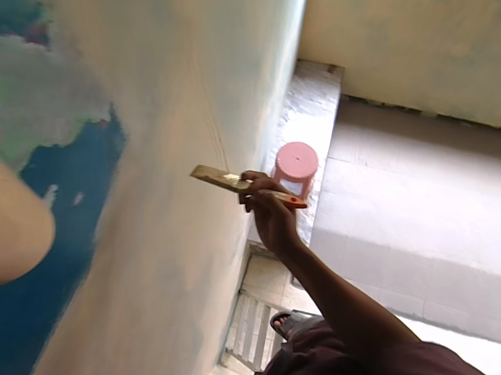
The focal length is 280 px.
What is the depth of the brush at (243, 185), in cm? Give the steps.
Edge pixels: (193, 168), (305, 208)
Physical size across the line of sight ~ 18.3 cm
Size in pixels = sqrt((305 - 193)**2 + (208 - 168)**2) = 119 px
Distance from the camera = focal length * physical size / size in pixels = 280 * 18.3 / 119 = 43.1 cm
